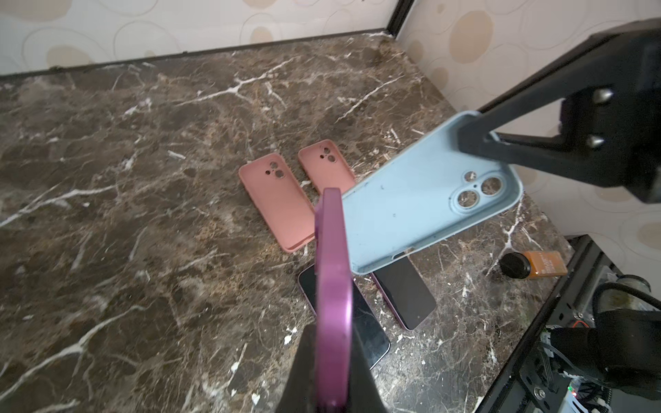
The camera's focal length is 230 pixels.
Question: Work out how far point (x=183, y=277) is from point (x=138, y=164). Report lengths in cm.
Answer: 17.0 centimetres

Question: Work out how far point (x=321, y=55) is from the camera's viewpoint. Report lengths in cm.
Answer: 54.3 centimetres

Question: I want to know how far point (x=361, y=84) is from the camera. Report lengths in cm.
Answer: 54.0 centimetres

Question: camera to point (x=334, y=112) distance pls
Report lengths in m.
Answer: 0.479 metres

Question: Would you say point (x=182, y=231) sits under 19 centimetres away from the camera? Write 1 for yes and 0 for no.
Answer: 0

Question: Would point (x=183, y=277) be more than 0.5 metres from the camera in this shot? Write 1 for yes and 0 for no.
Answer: 0

